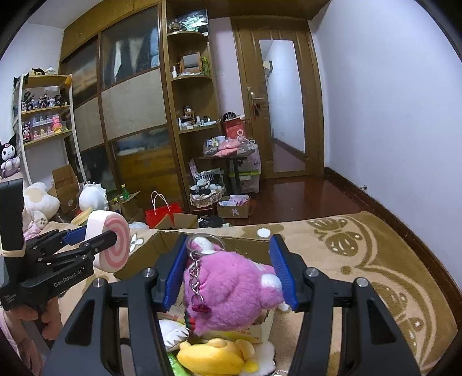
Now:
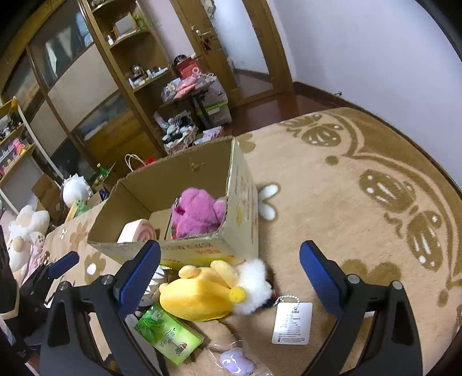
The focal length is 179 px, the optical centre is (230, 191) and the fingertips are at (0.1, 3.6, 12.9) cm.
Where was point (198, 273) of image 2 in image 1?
[224, 345]
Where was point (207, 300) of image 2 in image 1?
[223, 365]
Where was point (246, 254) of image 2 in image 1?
[264, 337]
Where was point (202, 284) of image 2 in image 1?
[224, 353]
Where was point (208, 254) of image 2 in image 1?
[238, 333]
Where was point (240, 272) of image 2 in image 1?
[256, 351]
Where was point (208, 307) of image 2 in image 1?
[222, 369]
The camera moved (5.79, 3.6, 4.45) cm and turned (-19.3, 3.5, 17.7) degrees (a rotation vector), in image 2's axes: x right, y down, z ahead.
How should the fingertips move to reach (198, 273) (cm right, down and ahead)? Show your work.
Match in image 1: (224, 345)
Lens distortion: too large to triangulate
Depth ≈ 15.2 cm
Right of the camera ≈ -3.0 cm
Down from the camera ≈ 7.6 cm
From the fingertips = (right, down, depth) − fingertips = (-3.0, 7.6, 15.2) − (0.1, 3.6, 12.9) = (-3.1, 4.0, 2.3) cm
Between the fingers? no
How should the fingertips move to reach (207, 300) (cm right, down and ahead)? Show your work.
Match in image 1: (223, 365)
Lens distortion: too large to triangulate
Depth ≈ 14.0 cm
Right of the camera ≈ -2.1 cm
Down from the camera ≈ 9.9 cm
From the fingertips = (right, down, depth) − fingertips = (-2.1, 9.9, 14.0) − (0.1, 3.6, 12.9) = (-2.2, 6.3, 1.1) cm
Between the fingers? no
